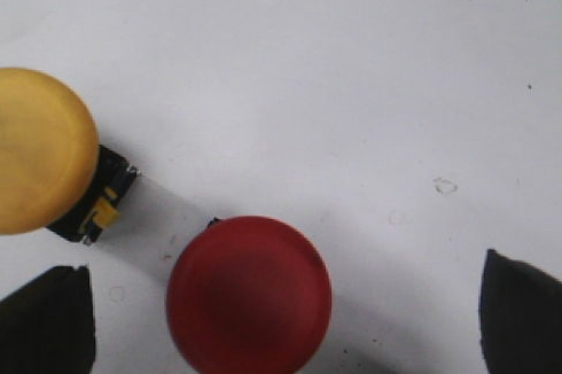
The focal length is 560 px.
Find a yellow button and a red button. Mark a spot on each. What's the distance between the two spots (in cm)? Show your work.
Yellow button: pixel (8, 143), depth ≈ 12.7 cm
Red button: pixel (248, 300), depth ≈ 12.9 cm
Difference in the image plane ≈ 6.4 cm
Depth difference = 12.9 - 12.7 = 0.2 cm
Total distance = √(difference in the image plane² + depth difference²) = √(6.4² + 0.2²) = 6.4 cm
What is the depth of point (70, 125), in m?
0.129
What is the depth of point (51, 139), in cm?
12.8
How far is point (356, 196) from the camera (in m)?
0.213
